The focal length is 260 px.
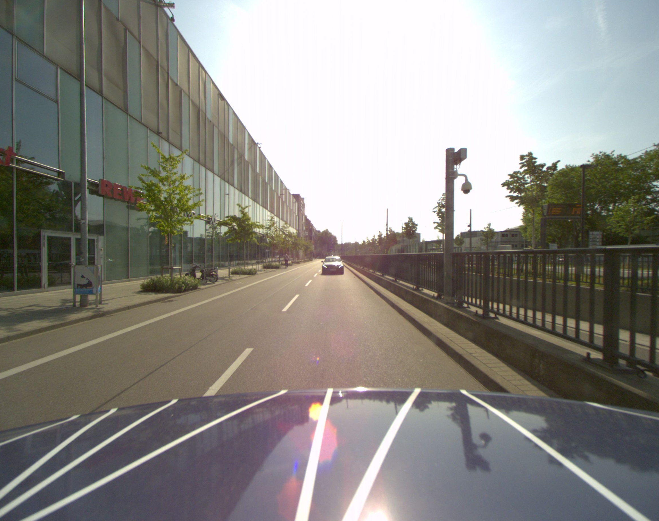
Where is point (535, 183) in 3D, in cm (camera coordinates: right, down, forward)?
(959, -358, 1192)

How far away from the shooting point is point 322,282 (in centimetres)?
1586

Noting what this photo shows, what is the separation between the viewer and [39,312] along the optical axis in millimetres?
7625

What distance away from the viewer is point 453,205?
196 inches

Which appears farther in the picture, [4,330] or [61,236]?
[61,236]

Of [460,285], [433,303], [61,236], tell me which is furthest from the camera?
[61,236]

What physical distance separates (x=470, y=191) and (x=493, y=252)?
80733mm

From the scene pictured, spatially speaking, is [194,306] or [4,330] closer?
[4,330]

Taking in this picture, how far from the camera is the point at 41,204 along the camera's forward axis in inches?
492

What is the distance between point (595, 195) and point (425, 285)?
173 feet

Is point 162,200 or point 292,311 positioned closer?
point 292,311

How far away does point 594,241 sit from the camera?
139 feet

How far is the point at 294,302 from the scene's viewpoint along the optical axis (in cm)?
928

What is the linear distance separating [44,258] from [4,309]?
305cm

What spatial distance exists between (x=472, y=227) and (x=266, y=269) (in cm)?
3793

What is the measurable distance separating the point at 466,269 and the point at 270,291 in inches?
376

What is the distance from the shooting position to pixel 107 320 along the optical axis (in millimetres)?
7428

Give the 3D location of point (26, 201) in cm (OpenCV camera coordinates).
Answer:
(-1404, -272, 1209)

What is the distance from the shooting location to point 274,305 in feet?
29.2

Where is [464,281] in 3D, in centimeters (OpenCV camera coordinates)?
(235, 37, 448)

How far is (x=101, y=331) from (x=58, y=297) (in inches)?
234

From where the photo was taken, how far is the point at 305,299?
9.98m

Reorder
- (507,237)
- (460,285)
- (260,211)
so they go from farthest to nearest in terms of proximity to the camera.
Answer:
(507,237) → (260,211) → (460,285)
